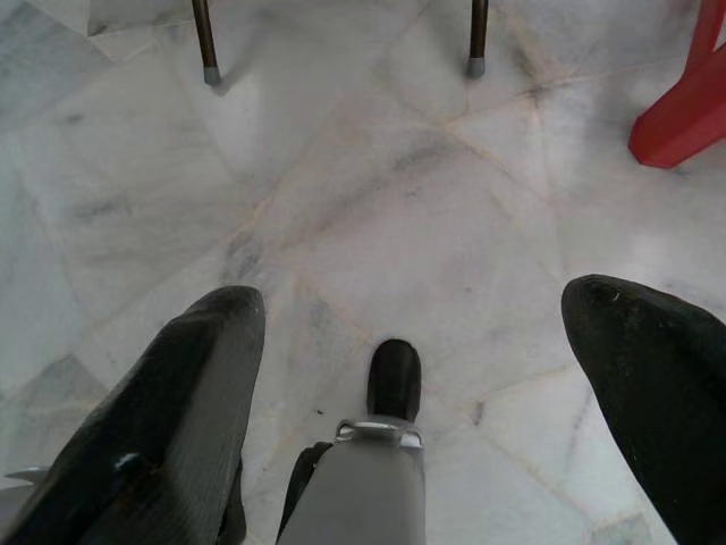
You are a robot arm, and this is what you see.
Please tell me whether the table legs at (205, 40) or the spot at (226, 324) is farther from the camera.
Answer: table legs at (205, 40)
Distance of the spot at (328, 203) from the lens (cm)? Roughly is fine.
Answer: 69
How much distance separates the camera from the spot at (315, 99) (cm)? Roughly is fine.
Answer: 71
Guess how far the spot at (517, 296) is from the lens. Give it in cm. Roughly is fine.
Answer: 64
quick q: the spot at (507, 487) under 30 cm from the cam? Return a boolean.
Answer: false
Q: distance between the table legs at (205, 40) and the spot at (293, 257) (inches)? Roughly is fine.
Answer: 14
